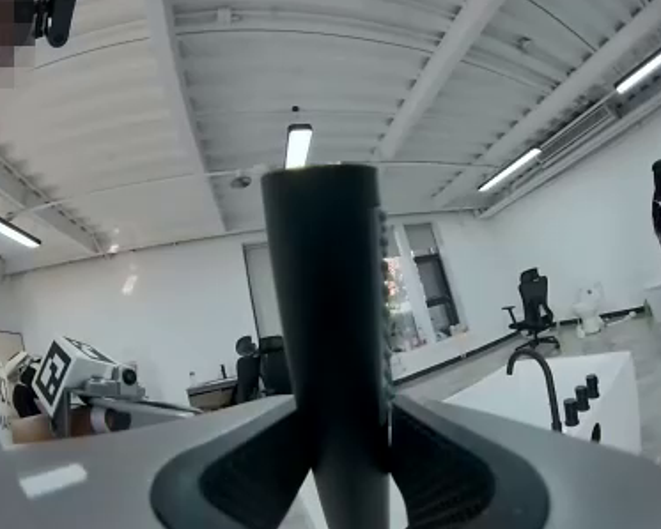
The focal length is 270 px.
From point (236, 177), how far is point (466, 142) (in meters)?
2.810

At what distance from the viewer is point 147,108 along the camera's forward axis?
1.672m

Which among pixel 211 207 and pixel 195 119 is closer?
pixel 195 119

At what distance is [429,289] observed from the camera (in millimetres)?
4459

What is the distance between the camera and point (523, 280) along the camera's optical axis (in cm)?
301.6

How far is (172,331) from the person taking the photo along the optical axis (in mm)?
3355

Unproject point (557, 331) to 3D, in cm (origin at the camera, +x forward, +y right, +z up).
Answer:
(343.0, 370.4, -112.0)

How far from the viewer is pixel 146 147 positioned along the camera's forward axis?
2.037m

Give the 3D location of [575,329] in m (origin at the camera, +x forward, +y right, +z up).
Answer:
(3.116, 3.780, -1.032)

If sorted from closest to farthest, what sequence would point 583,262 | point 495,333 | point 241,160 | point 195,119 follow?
1. point 195,119
2. point 241,160
3. point 583,262
4. point 495,333

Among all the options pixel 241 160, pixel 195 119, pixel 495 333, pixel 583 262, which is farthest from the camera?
pixel 495 333

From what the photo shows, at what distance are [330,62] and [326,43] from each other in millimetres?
176

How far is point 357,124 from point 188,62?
158.1 centimetres

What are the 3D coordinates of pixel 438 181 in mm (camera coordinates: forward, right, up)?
(3970, 1721, 1351)

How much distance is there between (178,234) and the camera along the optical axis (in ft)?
11.649

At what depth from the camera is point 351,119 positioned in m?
2.360

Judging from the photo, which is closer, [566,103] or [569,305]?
[566,103]

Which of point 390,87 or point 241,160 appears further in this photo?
point 241,160

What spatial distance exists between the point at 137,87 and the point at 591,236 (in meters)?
5.607

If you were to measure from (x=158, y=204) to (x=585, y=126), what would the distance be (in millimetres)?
5467

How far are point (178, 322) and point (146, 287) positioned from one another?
0.701m

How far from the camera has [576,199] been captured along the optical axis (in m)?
3.125

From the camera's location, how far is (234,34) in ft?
4.390
